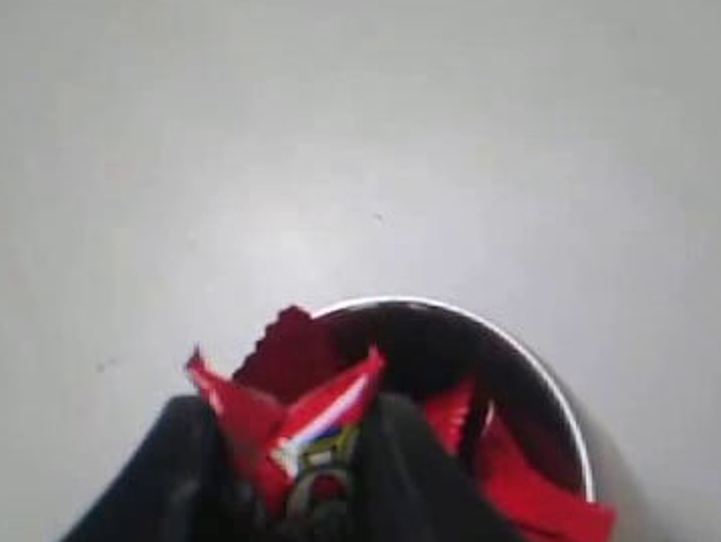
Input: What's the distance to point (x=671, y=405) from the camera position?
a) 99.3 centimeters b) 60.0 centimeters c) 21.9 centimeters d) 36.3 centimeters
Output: c
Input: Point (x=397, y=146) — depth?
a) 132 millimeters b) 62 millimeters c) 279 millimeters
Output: c
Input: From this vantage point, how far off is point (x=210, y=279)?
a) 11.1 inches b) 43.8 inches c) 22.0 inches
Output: a
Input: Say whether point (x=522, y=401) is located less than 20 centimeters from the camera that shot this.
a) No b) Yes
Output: b
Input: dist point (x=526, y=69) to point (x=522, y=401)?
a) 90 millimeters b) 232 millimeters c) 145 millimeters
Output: c
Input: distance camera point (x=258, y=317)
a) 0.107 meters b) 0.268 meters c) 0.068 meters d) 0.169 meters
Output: b
